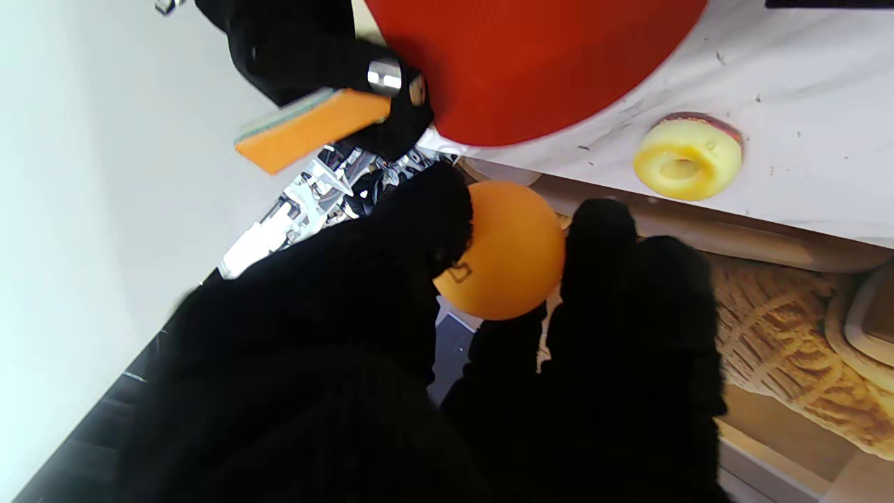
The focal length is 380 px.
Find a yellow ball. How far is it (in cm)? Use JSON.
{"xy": [504, 276], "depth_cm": 10.8}
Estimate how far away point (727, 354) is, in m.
0.419
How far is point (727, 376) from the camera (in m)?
0.406
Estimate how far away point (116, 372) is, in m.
0.963
